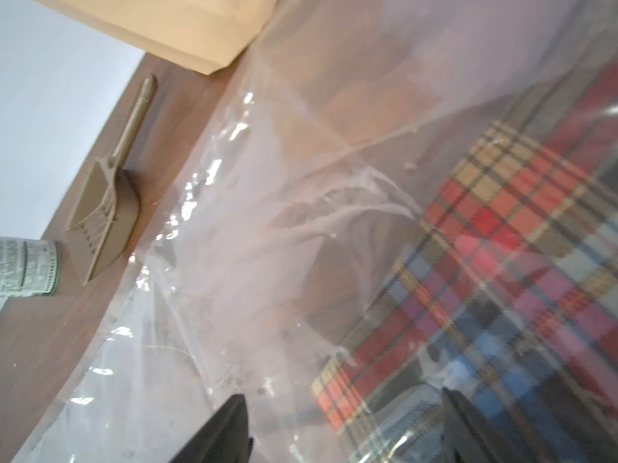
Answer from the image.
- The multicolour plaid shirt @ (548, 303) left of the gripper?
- no
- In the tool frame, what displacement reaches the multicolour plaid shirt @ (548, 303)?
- right 7.5 cm, then up 2.9 cm, then forward 1.6 cm
